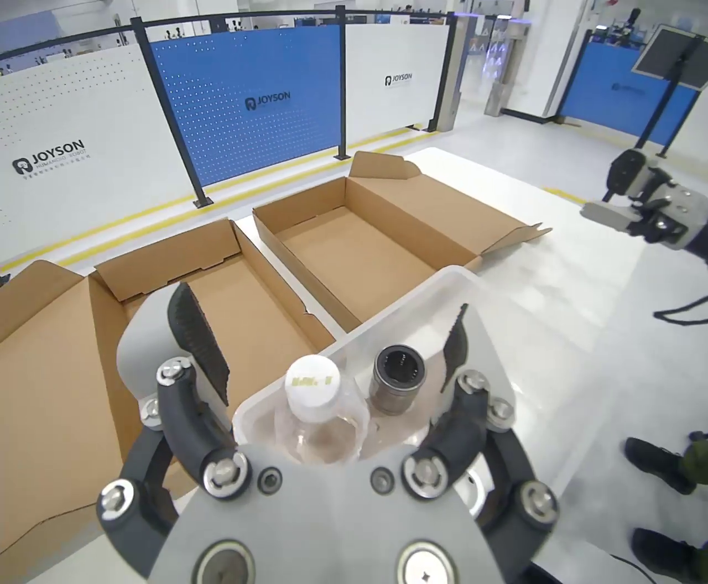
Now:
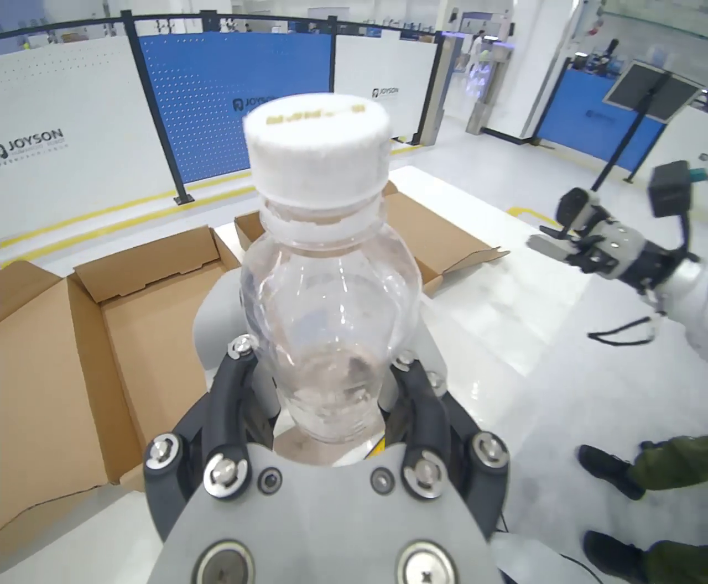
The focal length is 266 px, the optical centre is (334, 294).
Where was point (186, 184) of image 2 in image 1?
[204, 187]
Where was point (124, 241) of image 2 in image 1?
[148, 246]
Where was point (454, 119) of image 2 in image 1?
[471, 102]
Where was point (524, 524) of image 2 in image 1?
[569, 524]
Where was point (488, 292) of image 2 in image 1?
[530, 274]
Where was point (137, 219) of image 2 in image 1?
[159, 224]
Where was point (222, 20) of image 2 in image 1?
[229, 20]
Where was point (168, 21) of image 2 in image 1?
[177, 25]
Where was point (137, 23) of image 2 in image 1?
[147, 30]
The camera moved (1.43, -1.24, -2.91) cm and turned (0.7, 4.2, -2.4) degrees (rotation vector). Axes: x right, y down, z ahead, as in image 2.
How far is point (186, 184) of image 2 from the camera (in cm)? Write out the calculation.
In image 1: (204, 187)
Lens distortion: small
Corrected for the turn = (204, 187) rotated by (-0.7, -4.2, 2.4) degrees = (184, 181)
Shift in y = 181 − 184 = -3 px, too small to triangulate
Estimated depth ≈ 217.5 cm
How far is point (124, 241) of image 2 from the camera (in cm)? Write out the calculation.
In image 1: (148, 246)
Lens distortion: too large to triangulate
Estimated depth ≈ 176.5 cm
